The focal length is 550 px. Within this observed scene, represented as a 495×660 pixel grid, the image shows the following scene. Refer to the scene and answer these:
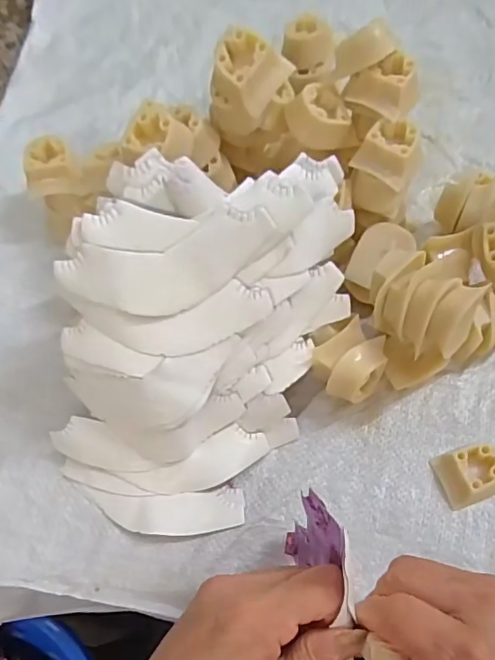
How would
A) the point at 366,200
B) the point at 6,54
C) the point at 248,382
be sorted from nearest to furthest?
the point at 248,382
the point at 366,200
the point at 6,54

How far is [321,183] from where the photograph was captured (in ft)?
1.125

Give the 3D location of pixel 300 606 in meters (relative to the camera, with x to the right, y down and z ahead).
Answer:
(0.020, 0.109, 0.192)

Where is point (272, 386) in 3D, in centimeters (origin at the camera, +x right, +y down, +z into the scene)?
(1.8, 4.2, 35.0)

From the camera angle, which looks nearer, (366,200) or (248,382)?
(248,382)

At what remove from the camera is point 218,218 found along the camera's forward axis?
318 millimetres

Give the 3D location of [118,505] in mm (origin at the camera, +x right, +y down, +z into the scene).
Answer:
(-81, 117, 344)

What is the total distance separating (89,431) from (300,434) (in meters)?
0.134

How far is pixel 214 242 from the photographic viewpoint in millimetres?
321

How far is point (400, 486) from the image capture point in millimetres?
342

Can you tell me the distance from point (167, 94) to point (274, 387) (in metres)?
0.285

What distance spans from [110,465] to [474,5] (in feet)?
1.616

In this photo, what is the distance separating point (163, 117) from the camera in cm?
38.3

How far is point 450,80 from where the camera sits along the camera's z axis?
0.516 metres

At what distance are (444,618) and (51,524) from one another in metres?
0.257

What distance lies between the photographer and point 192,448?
0.347 metres

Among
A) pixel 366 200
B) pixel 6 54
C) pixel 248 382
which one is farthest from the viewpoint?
pixel 6 54

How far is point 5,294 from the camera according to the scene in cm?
42.8

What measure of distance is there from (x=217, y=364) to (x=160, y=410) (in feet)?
0.140

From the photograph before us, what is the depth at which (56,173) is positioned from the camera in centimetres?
44.1

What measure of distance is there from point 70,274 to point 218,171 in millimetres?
137
